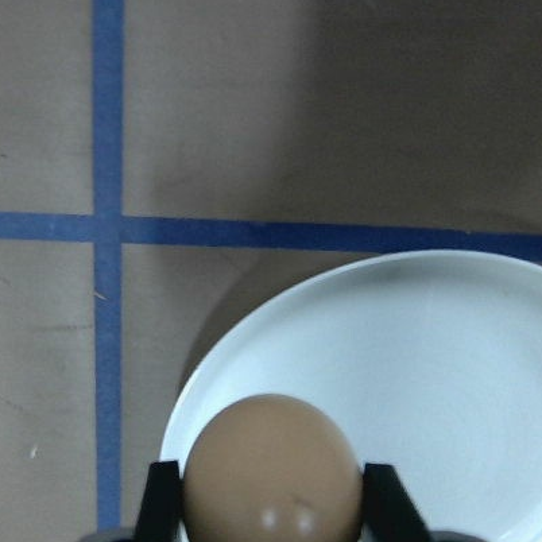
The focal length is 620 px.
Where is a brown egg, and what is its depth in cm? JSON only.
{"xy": [273, 496], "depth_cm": 12.5}
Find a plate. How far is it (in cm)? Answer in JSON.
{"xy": [476, 393], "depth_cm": 22.9}
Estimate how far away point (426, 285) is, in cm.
20.9
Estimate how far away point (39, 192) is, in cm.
21.0
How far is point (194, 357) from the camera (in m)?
0.23
